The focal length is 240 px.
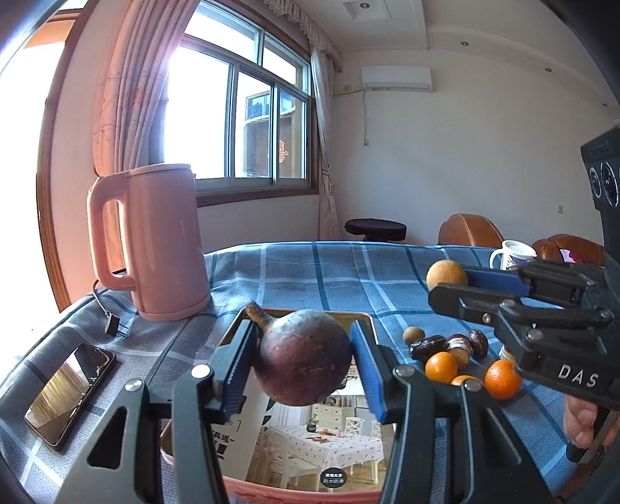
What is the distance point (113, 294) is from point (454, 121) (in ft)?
9.420

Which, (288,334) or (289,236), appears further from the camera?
(289,236)

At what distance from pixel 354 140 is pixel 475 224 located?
1682 mm

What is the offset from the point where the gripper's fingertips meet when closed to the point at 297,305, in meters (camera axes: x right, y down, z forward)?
(-0.009, 0.028, 0.236)

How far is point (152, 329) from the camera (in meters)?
0.280

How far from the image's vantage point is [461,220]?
1.344 m

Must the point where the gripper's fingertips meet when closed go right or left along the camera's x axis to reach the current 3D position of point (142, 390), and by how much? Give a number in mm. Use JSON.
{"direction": "left", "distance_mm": 55}

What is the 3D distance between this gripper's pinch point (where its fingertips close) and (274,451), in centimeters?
11.0

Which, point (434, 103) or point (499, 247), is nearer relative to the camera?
point (499, 247)

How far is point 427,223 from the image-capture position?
227.2cm

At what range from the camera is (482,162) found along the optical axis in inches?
69.78

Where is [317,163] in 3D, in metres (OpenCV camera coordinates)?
(0.154, -1.065, 2.315)

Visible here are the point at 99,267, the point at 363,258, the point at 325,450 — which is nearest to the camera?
the point at 325,450

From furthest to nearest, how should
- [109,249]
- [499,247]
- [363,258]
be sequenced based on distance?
1. [499,247]
2. [109,249]
3. [363,258]

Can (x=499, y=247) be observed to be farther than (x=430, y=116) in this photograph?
No

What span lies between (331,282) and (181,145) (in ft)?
3.831

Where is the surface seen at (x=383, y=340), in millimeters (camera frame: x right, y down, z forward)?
(102, 95, 279)

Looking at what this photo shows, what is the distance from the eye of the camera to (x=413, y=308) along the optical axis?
34.9cm

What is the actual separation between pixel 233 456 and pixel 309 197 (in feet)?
7.560

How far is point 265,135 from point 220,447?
1978mm

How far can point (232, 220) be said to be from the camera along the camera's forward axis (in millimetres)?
1410

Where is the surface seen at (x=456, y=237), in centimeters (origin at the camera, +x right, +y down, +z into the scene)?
(109.5, -19.7, 143.0)

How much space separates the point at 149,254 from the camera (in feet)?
0.928

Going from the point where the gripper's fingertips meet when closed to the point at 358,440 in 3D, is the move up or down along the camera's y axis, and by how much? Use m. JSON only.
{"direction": "down", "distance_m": 0.105}

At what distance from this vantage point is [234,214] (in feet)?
4.624

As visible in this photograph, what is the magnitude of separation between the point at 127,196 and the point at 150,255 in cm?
9.1

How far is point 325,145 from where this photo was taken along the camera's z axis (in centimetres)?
220.1
